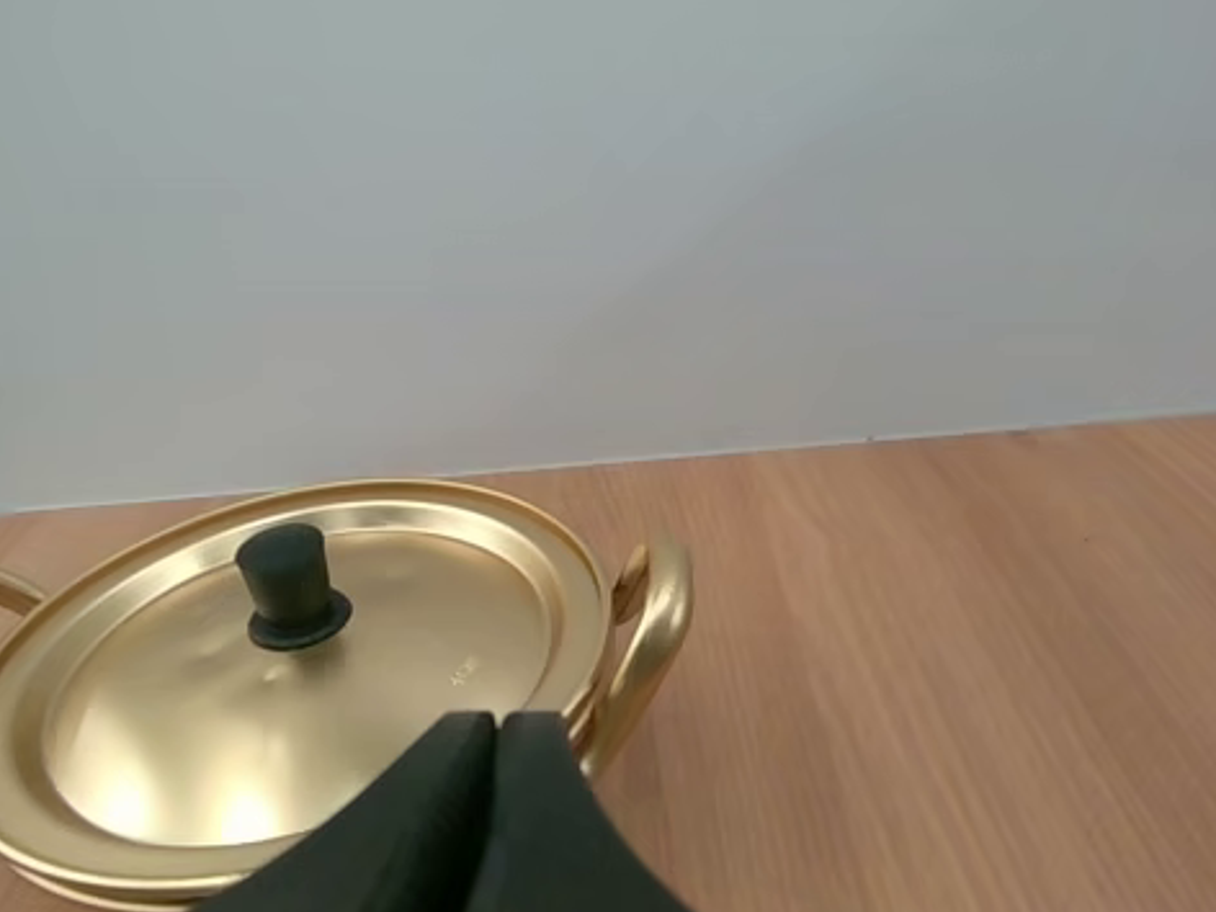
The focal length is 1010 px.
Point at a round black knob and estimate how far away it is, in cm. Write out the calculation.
Position in the image: (302, 611)
Endpoints: (274, 526), (308, 645)
Span in pixels = √((308 − 274)² + (645 − 526)²) = 124 px
True span ≈ 3.2 cm
Distance from the camera = focal length × true span ÷ span in pixels = 1010 × 3.2 ÷ 124 = 26.1 cm
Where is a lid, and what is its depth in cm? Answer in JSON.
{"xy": [199, 696], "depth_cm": 25.5}
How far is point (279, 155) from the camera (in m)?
0.429
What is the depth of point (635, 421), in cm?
49.7
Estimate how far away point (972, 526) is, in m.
0.426
